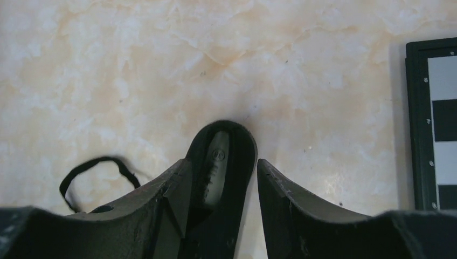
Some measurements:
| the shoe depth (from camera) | 190 millimeters |
